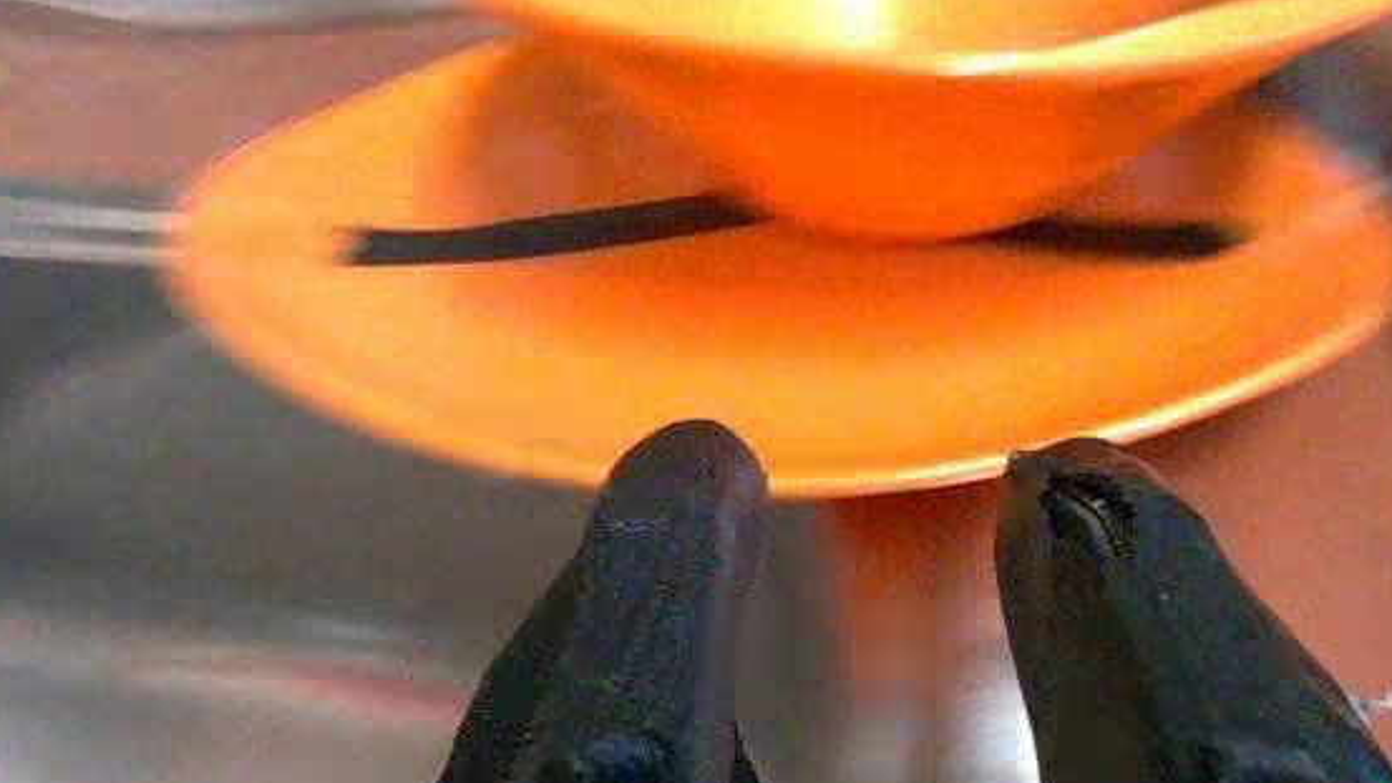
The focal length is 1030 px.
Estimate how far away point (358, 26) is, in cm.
34.8
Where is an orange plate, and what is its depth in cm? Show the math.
Location: (872, 366)
Opposite edges: (179, 233), (1371, 331)
Size in the image = sqrt((1371 - 179)**2 + (331 - 233)**2) = 1196 px
Physical size ~ 20.1 cm
Depth = focal length * physical size / size in the image = 1030 * 20.1 / 1196 = 17.3 cm
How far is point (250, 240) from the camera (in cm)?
18.9
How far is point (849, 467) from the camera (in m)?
0.138
